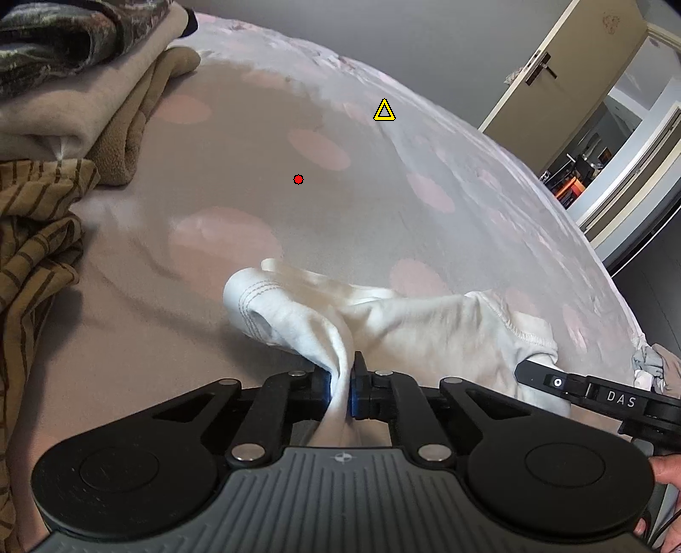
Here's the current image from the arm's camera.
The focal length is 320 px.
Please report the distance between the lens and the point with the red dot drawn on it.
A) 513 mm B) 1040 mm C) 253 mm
C
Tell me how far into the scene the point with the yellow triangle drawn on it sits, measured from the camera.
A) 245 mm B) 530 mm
B
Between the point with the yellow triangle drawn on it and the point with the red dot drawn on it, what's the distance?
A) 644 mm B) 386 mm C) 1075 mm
B
